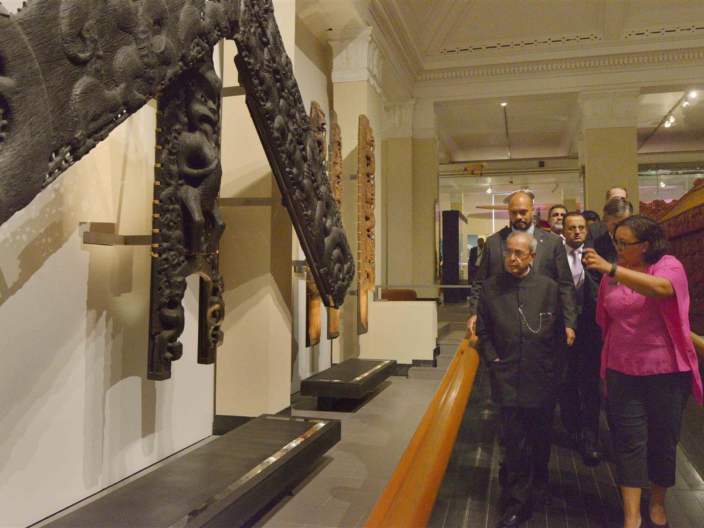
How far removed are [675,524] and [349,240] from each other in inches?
175

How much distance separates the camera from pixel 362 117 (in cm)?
607

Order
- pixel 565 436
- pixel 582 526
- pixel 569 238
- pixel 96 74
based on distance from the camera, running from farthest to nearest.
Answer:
pixel 569 238
pixel 565 436
pixel 582 526
pixel 96 74

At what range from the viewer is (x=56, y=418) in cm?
237

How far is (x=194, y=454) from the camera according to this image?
2728mm

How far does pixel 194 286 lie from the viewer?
11.5 ft

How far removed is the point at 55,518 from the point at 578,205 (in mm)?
7498

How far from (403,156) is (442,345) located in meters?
4.44

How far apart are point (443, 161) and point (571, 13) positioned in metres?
7.37

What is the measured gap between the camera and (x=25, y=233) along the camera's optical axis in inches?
87.6

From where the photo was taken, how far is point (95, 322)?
8.60ft

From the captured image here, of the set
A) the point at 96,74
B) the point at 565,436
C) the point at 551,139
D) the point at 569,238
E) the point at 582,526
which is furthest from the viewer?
the point at 551,139

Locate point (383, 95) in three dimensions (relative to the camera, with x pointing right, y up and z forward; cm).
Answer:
(50, 267, 825)

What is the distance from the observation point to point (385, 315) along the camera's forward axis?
20.9 ft

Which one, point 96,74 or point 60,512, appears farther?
point 60,512

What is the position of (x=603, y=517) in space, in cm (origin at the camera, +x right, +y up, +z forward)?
(106, -107, 217)

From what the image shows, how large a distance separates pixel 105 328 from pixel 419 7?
832 centimetres

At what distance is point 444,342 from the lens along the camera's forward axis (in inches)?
273

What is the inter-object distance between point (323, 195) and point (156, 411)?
1601 millimetres

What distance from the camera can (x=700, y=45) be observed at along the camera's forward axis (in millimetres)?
8585

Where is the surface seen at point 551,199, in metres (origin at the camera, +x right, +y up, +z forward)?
(6.76, 2.17, 17.45)

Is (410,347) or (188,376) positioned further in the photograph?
(410,347)

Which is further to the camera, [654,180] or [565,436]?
[654,180]
